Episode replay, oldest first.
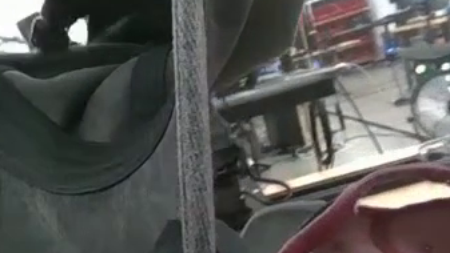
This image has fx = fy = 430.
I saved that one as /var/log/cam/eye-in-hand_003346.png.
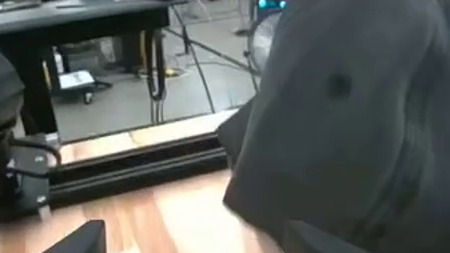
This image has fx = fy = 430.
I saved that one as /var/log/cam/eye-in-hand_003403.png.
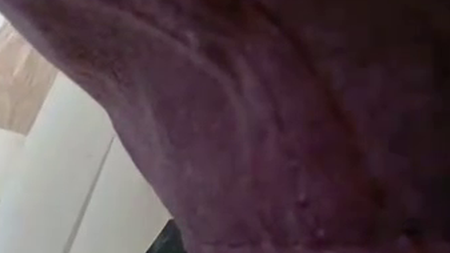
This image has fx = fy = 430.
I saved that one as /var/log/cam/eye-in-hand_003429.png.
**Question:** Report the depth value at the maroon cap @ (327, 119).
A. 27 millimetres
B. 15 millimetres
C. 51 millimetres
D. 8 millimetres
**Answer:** C

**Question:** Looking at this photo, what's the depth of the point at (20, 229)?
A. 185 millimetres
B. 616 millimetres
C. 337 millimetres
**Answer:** A

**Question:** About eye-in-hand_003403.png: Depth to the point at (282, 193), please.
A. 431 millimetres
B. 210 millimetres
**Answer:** B

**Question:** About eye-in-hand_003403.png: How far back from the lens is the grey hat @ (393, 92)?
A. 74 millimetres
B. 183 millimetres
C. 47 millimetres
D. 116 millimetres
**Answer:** B

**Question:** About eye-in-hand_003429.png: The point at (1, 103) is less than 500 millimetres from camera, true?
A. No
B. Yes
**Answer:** B

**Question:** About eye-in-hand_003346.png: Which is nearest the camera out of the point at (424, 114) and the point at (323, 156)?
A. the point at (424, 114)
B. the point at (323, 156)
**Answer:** B

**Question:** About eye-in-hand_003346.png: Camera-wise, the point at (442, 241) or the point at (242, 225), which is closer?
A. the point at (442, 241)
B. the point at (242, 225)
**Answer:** A

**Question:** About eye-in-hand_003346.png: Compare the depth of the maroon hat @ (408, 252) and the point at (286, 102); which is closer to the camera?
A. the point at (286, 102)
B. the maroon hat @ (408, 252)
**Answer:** B

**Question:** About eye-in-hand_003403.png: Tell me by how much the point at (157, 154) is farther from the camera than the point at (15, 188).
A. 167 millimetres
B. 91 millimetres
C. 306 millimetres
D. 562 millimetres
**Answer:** B

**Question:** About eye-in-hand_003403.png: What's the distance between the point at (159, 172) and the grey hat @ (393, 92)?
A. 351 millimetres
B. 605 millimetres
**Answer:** A

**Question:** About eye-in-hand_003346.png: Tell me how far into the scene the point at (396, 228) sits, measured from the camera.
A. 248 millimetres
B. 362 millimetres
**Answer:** B

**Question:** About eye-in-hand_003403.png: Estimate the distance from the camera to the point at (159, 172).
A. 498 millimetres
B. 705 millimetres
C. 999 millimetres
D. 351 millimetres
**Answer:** A

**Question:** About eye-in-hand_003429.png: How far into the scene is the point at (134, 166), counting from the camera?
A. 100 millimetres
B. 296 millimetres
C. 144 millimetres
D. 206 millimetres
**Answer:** D

